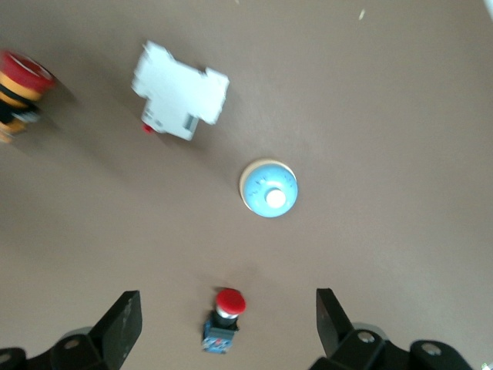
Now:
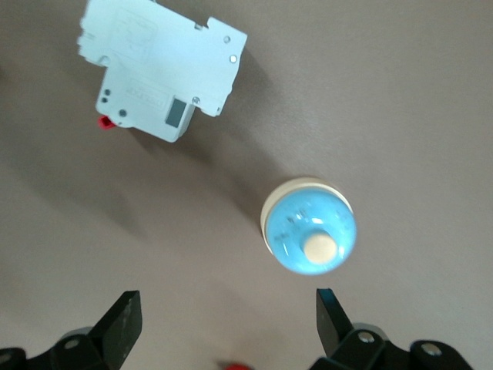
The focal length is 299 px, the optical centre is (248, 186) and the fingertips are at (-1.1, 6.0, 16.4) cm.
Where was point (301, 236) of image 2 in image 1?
[265, 192]
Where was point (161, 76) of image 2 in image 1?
[180, 102]
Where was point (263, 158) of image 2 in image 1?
[239, 147]
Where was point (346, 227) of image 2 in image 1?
[291, 185]
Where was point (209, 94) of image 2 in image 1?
[207, 111]
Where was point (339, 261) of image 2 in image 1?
[287, 207]
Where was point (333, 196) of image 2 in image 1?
[283, 168]
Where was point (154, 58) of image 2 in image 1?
[177, 93]
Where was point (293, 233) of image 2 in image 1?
[260, 191]
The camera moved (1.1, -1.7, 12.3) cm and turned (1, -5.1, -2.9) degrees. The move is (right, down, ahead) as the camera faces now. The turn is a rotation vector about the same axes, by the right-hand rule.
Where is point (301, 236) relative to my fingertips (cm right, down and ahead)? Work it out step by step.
In image 1: (265, 192)
Lens distortion: small
Corrected for the turn = (265, 192) rotated by (-1, 5.1, 2.9) degrees = (291, 199)
Shift in y = 199 − 236 = -37 px
Pixels from centre = 199 − 186 = 13 px
Depth = (focal length × move down − pixels from centre × move ahead) / shift = (299 × (-1.7) − 13 × 12.3) / (-37) = (-508.3 − 159.9) / (-37) = -668.2 / (-37) = 18.1 cm
Right of the camera = (x − centre x) × depth / focal length = (301 − 248) × 18.1 / 299 = 3.2 cm
Down from the camera = (y − centre y) × depth / focal length = (236 − 186) × 18.1 / 299 = 3.0 cm
Offset = (right, down, depth) − fingertips = (3.2, 3.0, 18.1) − (-1.1, 6.0, 16.4) = (4.3, -3.0, 1.7) cm
Would the fingertips close on that exact spot? no
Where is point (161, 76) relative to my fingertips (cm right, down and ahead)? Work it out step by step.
In image 1: (180, 102)
Lens distortion: small
Corrected for the turn = (180, 102) rotated by (-1, 5.1, 2.9) degrees = (212, 106)
Shift in x = 212 − 161 = 51 px
Pixels from centre = 212 − 248 = -36 px
Depth = (focal length × move right − pixels from centre × move ahead) / shift = (299 × 1.1 − (-36) × 12.3) / 51 = (328.9 − (-442.8)) / 51 = 771.7 / 51 = 15.1 cm
Right of the camera = (x − centre x) × depth / focal length = (161 − 248) × 15.1 / 299 = -4.4 cm
Down from the camera = (y − centre y) × depth / focal length = (76 − 186) × 15.1 / 299 = -5.6 cm
Offset = (right, down, depth) − fingertips = (-4.4, -5.6, 15.1) − (-1.1, 6.0, 16.4) = (-3.3, -11.6, -1.3) cm
Would the fingertips close on that exact spot? no
